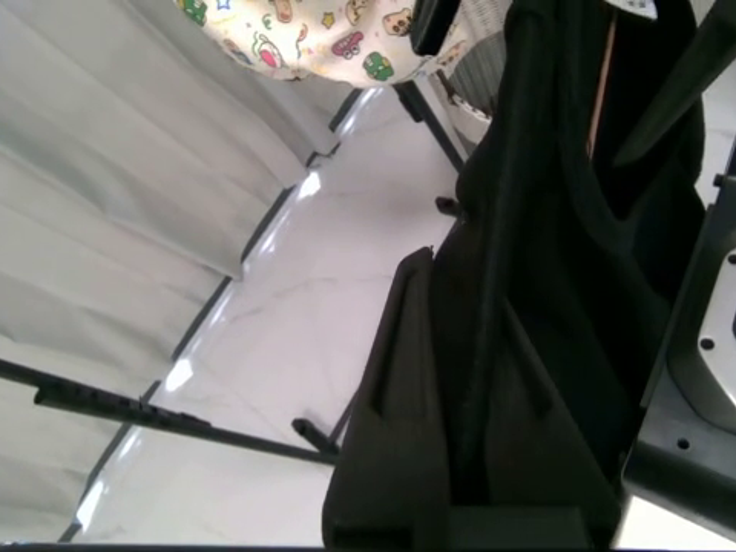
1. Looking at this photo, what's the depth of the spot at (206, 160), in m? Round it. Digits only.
1.66
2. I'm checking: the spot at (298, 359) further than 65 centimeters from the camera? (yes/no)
Yes
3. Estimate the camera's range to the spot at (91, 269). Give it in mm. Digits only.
1513
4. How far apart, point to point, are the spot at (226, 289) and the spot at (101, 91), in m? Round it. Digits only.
0.72
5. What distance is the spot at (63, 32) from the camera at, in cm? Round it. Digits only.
129
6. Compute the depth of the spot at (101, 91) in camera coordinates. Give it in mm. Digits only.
1388
